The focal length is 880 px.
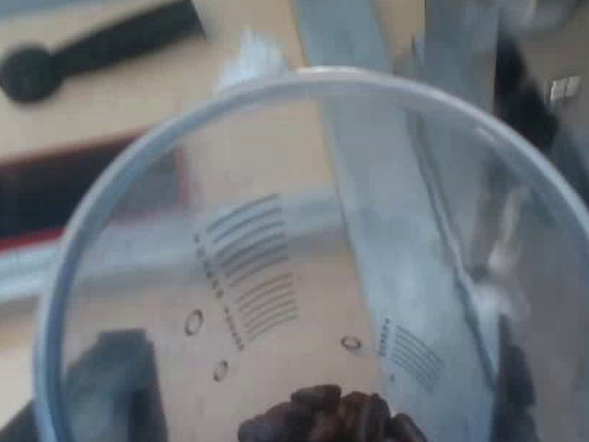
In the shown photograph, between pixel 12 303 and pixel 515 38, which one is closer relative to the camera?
pixel 515 38

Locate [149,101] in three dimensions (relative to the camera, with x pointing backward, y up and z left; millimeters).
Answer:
(-628, 86, 104)

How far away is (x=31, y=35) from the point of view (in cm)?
68.0

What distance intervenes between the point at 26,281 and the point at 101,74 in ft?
0.63

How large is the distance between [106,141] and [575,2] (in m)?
0.40

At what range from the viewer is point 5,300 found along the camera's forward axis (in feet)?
1.71

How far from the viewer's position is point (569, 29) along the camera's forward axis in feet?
0.89

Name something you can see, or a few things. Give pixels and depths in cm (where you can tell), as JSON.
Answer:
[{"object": "measuring glass", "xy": [247, 256]}, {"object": "espresso machine", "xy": [567, 25], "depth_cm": 26.9}]

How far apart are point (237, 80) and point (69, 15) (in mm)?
177

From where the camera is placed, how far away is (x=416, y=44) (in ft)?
1.75

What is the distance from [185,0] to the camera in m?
0.65

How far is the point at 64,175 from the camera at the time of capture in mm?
580

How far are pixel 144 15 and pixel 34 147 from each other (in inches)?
5.03

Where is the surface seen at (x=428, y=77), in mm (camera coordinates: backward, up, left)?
(-508, 83, -77)

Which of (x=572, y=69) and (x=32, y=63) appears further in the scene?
(x=32, y=63)

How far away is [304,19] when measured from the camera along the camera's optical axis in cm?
59.0

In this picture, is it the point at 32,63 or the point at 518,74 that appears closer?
the point at 518,74

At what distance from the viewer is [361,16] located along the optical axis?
583 millimetres
